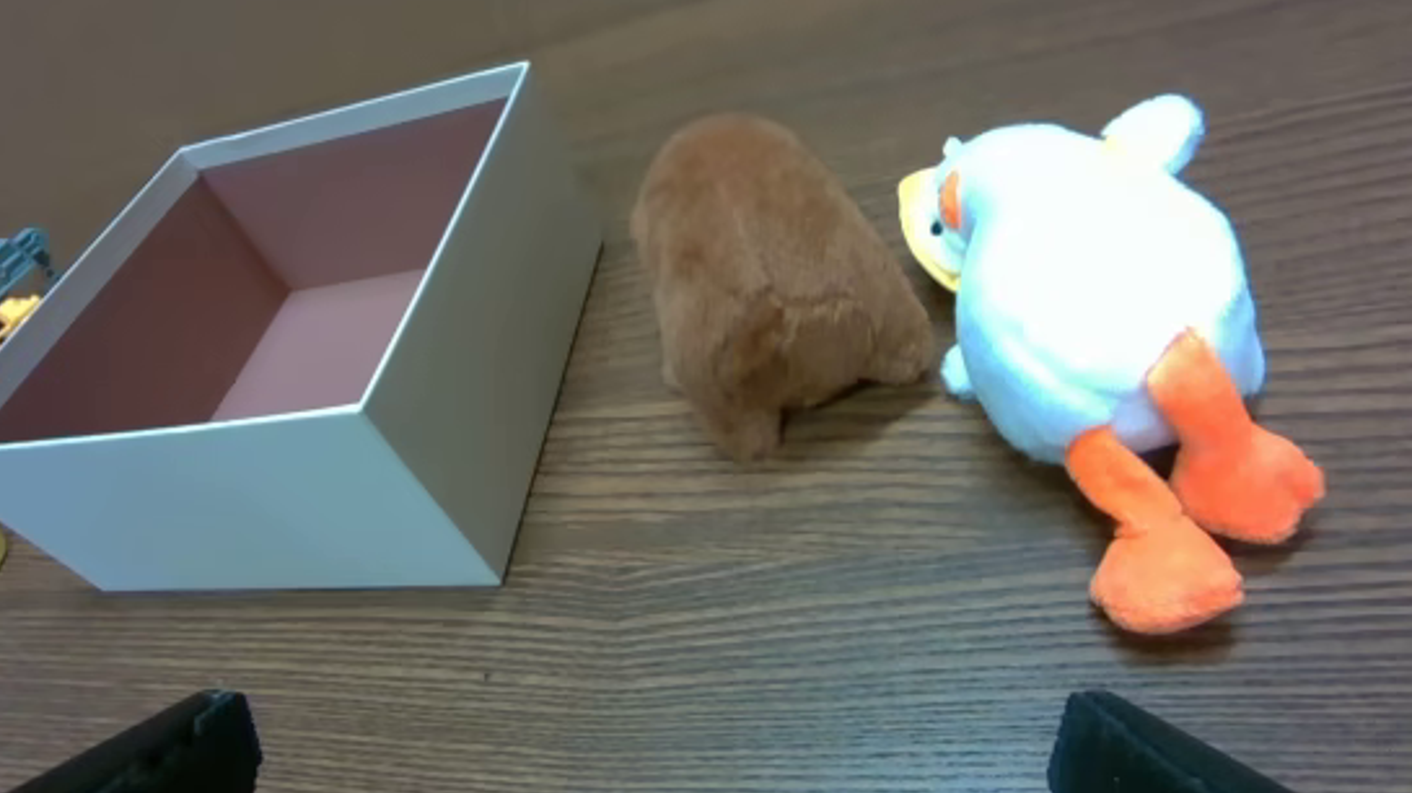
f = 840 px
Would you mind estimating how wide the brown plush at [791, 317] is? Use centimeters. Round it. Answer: 7 centimeters.
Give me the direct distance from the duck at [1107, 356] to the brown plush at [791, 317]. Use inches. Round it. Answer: 3 inches.
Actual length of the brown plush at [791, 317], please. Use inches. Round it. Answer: 4 inches.
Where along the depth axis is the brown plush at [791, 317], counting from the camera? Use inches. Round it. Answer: 10 inches.
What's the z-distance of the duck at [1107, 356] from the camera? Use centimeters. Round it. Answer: 21 centimeters.
